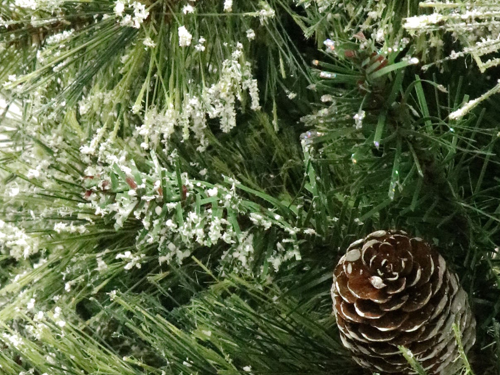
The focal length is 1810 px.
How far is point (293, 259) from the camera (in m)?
0.641
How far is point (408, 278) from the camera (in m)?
0.600
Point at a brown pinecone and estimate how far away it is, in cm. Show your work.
Location: (400, 306)
Endpoints: (353, 242), (449, 374)
Size in the image = √((449 - 353)² + (374 - 242)²) = 163 px
True size ≈ 5.5 cm
Distance from the camera = focal length · true size / size in the image = 1810 · 5.5 / 163 = 61.1 cm
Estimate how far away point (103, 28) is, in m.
0.634
